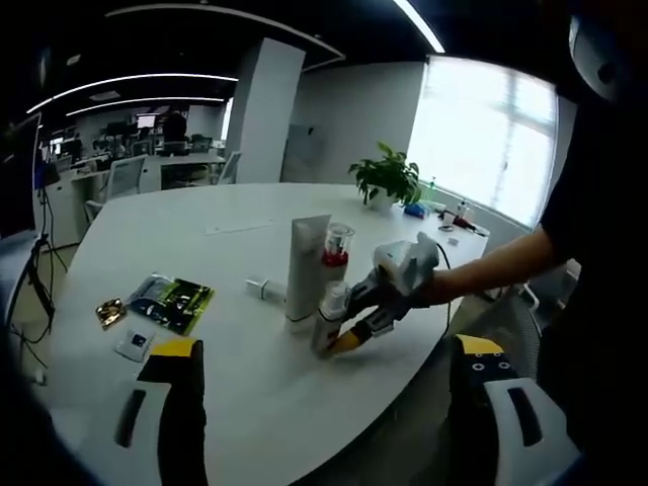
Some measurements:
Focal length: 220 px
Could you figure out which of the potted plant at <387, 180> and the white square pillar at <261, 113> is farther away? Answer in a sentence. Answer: The white square pillar is further away.
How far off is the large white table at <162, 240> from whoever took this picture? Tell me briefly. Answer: Estimated at 45.0 centimetres.
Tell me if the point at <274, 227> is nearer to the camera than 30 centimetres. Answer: No.
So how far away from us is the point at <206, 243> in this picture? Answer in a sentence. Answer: I'd say 49.2 centimetres.
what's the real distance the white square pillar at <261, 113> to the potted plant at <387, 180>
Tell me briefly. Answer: About 241.4 centimetres, straight-line.
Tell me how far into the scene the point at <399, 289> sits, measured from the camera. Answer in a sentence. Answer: I'd estimate 26.4 centimetres.
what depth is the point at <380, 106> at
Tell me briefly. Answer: Maybe 251.1 centimetres.
